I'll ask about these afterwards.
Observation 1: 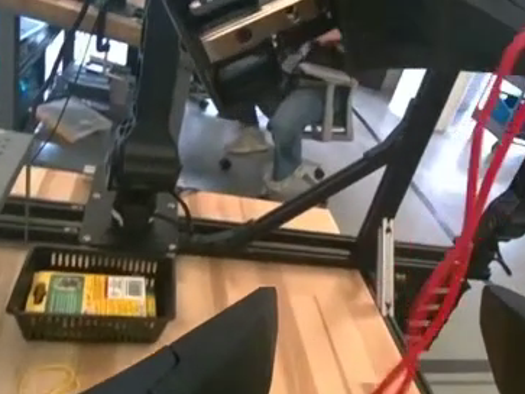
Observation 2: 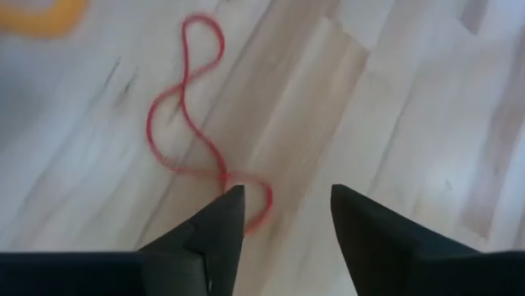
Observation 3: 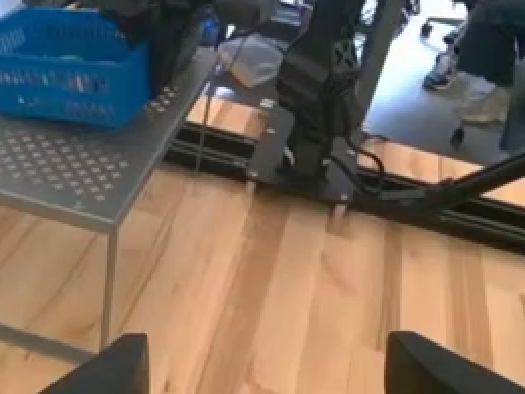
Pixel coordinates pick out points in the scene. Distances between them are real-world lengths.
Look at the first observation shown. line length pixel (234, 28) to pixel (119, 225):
20.9 inches
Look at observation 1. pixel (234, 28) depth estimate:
6.9 inches
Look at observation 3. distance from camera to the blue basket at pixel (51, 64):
19.1 inches
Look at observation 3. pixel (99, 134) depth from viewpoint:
20.6 inches
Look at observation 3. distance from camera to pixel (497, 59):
103.0 inches
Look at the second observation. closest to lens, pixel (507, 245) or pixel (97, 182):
pixel (97, 182)
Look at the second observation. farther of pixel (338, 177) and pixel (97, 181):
pixel (338, 177)
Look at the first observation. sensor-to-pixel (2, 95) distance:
80.6 inches
